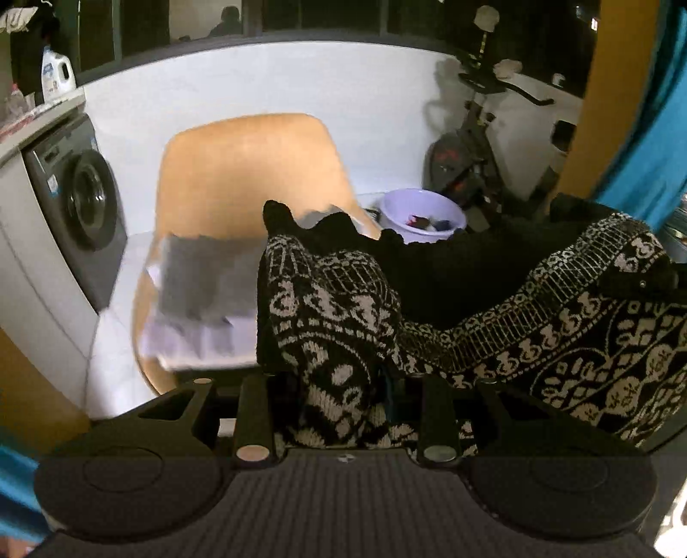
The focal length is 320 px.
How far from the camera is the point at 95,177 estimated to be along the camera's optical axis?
3.779 feet

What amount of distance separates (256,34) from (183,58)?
397 mm

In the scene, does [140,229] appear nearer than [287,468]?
No

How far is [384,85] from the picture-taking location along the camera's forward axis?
1.563m

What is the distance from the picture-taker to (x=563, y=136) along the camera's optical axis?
100.7cm

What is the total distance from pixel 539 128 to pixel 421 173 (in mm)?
879

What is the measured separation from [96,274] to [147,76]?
3.283 ft

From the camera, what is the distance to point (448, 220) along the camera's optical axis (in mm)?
1704

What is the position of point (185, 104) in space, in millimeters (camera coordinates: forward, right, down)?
(1282, -811, -914)

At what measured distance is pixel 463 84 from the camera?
164.3 cm

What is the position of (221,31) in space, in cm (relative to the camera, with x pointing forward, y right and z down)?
(114.6, -63.4, -129.3)

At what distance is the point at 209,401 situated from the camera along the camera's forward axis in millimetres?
82

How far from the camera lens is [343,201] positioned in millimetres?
717

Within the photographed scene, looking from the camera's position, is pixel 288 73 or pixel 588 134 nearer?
pixel 588 134

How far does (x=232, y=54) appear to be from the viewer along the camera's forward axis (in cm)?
120.7

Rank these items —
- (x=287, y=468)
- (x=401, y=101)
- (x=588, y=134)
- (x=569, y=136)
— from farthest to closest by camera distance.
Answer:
(x=401, y=101) > (x=569, y=136) > (x=588, y=134) > (x=287, y=468)

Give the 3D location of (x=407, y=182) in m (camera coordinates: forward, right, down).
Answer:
(2.074, 0.416, -0.703)

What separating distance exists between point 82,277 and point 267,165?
1039 mm

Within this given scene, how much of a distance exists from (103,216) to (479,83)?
1908mm

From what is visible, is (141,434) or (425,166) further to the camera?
(425,166)

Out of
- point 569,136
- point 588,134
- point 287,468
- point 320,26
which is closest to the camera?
point 287,468

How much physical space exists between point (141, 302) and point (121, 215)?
1489 millimetres

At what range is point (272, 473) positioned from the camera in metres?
0.054
